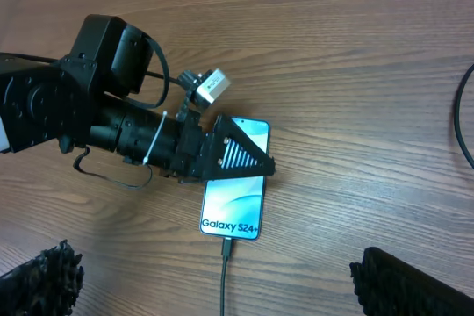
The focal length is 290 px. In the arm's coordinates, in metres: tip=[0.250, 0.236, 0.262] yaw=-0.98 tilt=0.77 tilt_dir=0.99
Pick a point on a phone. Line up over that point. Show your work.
Phone: pixel (233, 197)
Where the gripper would land: (303, 242)
Gap right in the picture: about -0.084 m
Gap up in the picture: about 0.055 m
Picture right, in the arm's axes = (cos(yaw), sin(yaw)) = (cos(-0.98), sin(-0.98)) = (0.557, -0.830)
Picture up, in the arm's axes = (-sin(yaw), cos(yaw)) = (0.830, 0.557)
Move = gap right * picture right + gap up * picture up = -0.084 * (0.557, -0.830) + 0.055 * (0.830, 0.557) = (-0.001, 0.100) m
Goal = tip + move = (0.250, 0.236) + (-0.001, 0.100) = (0.249, 0.336) m
Length of the move = sqrt((-0.001)^2 + 0.100^2) = 0.100 m
Lined up to begin with (within 0.02 m)? 0.100 >= 0.02, so no
